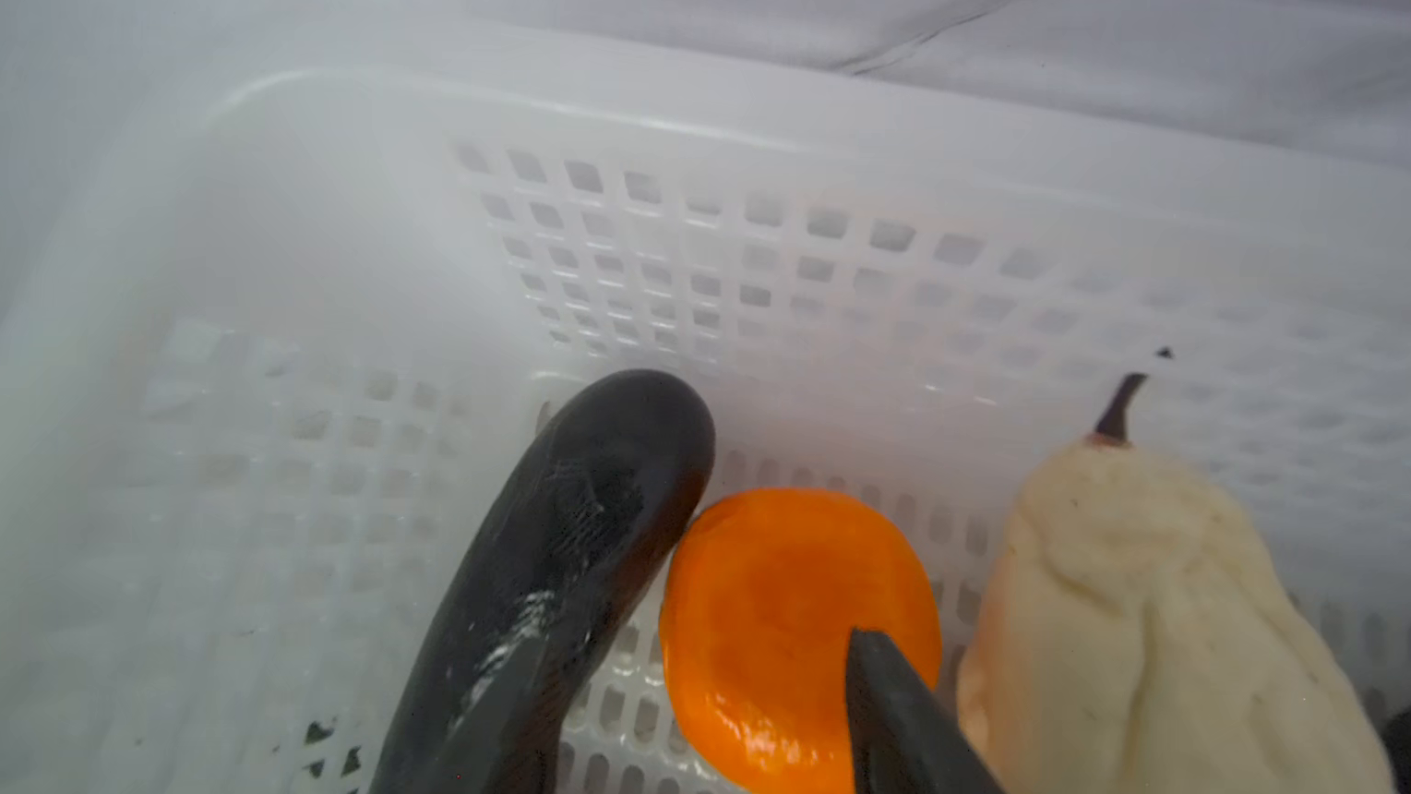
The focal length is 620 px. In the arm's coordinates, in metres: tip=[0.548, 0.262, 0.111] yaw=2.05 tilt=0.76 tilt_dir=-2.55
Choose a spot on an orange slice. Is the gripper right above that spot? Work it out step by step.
Orange slice: at (782, 600)
Going straight down, the gripper lands at: (708, 625)
Offset right in the picture ≈ 0.015 m
Offset up in the picture ≈ 0.005 m
Picture right, in the arm's axes = (cos(yaw), sin(yaw)) = (cos(2.05), sin(2.05)) = (-0.461, 0.887)
Picture up, in the arm's axes = (-sin(yaw), cos(yaw)) = (-0.887, -0.461)
Move = offset right × picture right + offset up × picture up = 0.015 × (-0.461, 0.887) + 0.005 × (-0.887, -0.461) = (-0.011, 0.011) m
New position = tip + move = (0.548, 0.262) + (-0.011, 0.011) = (0.537, 0.273) m
Distance to move = √((-0.011)² + 0.011²) = 0.016 m
Lined up (within 0.02 m)? 0.016 < 0.02, so yes
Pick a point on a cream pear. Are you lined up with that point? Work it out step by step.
Cream pear: at (1143, 619)
Going straight down, the gripper lands at: (708, 625)
Offset right in the picture ≈ 0.072 m
Offset up in the picture ≈ 0.004 m
Picture right, in the arm's axes = (cos(yaw), sin(yaw)) = (cos(2.05), sin(2.05)) = (-0.461, 0.887)
Picture up, in the arm's axes = (-sin(yaw), cos(yaw)) = (-0.887, -0.461)
Move = offset right × picture right + offset up × picture up = 0.072 × (-0.461, 0.887) + 0.004 × (-0.887, -0.461) = (-0.037, 0.062) m
New position = tip + move = (0.548, 0.262) + (-0.037, 0.062) = (0.511, 0.324) m
Distance to move = √((-0.037)² + 0.062²) = 0.072 m
Lined up (within 0.02 m)? 0.072 ≥ 0.02, so no
